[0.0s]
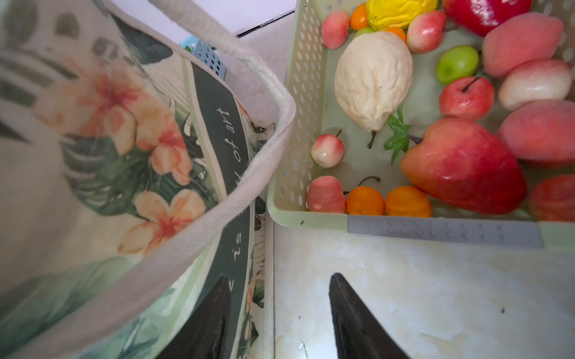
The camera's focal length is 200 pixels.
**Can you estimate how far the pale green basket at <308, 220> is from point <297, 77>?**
They're about 14.8 cm apart.

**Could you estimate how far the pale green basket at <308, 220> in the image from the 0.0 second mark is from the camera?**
Its depth is about 14.0 cm.

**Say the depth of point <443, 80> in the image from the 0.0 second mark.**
That's 18.9 cm.

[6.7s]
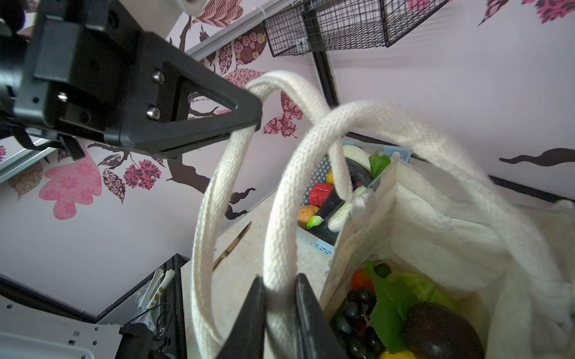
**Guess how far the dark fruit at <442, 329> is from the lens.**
Roughly 19.0 cm from the viewpoint.

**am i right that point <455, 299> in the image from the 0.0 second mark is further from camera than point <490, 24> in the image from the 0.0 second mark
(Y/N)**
N

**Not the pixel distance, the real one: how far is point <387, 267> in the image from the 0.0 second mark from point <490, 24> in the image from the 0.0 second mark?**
Close to 21.7 cm.

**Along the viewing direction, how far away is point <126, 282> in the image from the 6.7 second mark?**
Close to 63.4 cm.

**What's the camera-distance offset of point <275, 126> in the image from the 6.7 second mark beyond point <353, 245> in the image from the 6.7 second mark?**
By about 46.2 cm.

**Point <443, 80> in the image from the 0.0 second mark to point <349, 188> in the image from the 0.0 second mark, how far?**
approx 12.8 cm

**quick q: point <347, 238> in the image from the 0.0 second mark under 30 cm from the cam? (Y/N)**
Y

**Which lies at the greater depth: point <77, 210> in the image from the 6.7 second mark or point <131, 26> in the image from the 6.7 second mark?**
My answer is point <77, 210> in the image from the 6.7 second mark.

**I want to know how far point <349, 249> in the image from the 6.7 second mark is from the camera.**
About 22.2 cm from the camera.

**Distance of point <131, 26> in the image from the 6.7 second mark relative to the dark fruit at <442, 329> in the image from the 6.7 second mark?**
Around 33.3 cm, point to point.

